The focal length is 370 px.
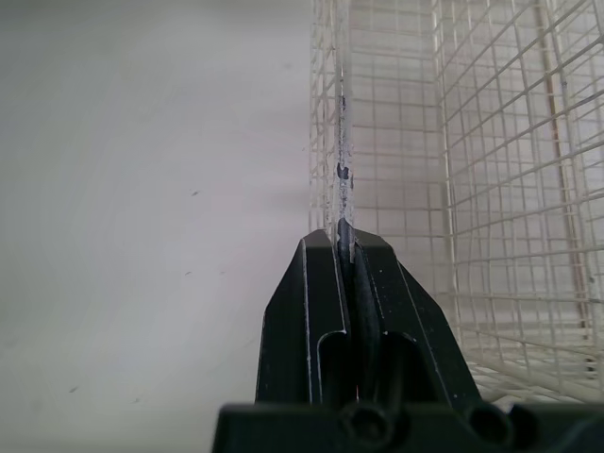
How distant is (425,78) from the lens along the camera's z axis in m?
0.20

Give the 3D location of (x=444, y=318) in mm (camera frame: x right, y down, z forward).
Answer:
(26, 16, 66)

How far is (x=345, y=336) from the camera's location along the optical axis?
6.2 cm

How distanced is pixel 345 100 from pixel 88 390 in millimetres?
161

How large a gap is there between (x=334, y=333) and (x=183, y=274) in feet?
0.40

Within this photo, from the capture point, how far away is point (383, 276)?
0.07 meters

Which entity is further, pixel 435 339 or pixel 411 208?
pixel 411 208

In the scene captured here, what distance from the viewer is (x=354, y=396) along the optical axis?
0.07 meters

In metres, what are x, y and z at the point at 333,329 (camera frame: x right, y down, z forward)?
(0.005, 0.017, 0.061)

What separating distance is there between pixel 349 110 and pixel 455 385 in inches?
2.38

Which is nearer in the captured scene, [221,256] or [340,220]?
[340,220]

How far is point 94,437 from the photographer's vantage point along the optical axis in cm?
15.5

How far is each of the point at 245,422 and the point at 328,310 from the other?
2.3 centimetres

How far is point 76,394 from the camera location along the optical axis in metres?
0.16

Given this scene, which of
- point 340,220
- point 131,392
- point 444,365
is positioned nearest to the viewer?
point 444,365

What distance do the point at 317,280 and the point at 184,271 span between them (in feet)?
0.38

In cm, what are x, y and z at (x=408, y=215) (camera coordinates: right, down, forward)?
(5.4, -0.7, 18.8)

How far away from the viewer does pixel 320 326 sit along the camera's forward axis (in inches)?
2.44

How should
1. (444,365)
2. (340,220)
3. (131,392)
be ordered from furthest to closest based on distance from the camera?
1. (131,392)
2. (340,220)
3. (444,365)

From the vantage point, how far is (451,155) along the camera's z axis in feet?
0.64

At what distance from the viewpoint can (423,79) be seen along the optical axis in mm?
201

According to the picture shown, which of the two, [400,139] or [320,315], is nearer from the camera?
[320,315]

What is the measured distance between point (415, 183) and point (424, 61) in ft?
0.23
